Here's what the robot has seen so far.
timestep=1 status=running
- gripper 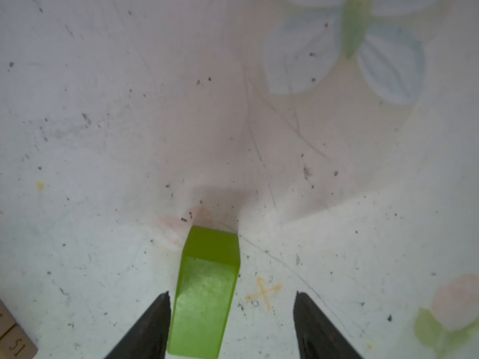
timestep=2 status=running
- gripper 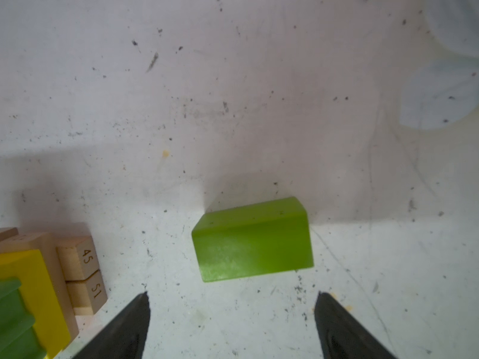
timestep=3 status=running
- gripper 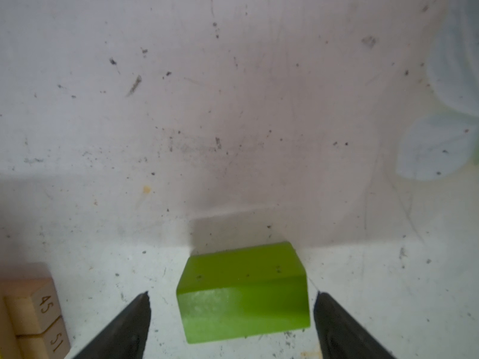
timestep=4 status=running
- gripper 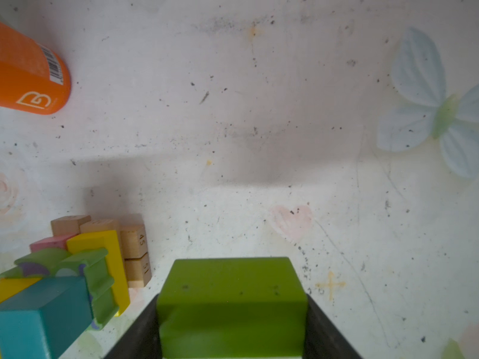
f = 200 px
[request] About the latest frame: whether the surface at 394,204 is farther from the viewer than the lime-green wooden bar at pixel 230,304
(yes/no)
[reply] yes
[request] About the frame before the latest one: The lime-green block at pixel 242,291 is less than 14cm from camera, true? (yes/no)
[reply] yes
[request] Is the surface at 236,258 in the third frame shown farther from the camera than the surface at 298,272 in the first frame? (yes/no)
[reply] no
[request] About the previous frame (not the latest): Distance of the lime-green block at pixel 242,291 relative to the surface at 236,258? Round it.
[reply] ~2cm
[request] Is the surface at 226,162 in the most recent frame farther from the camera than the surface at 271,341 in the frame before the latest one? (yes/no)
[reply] yes
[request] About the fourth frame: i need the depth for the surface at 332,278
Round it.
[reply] ~18cm
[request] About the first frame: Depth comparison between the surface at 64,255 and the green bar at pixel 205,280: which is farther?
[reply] the surface at 64,255
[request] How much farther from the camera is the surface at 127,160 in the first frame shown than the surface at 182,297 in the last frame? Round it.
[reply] 3cm
